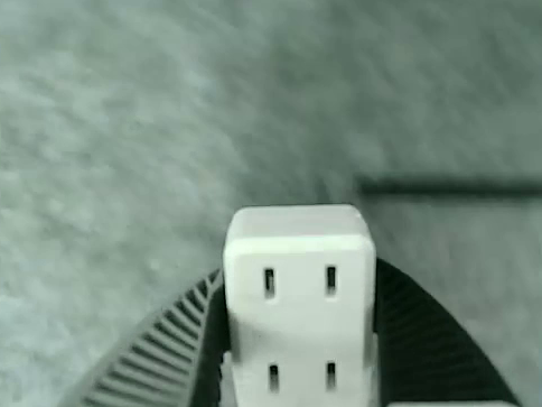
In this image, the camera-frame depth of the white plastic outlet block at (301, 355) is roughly 11.1 cm.
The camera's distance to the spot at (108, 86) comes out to 11.6 cm.
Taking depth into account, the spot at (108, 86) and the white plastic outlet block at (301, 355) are 7.4 cm apart.
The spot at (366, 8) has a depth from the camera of 10.5 cm.
